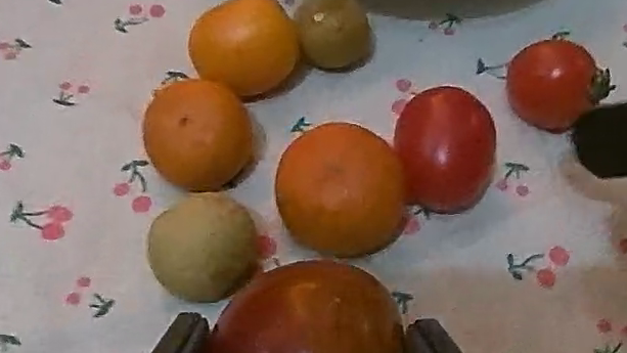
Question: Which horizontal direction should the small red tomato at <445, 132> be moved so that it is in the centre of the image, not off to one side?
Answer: Left.

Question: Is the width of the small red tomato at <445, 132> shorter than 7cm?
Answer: Yes.

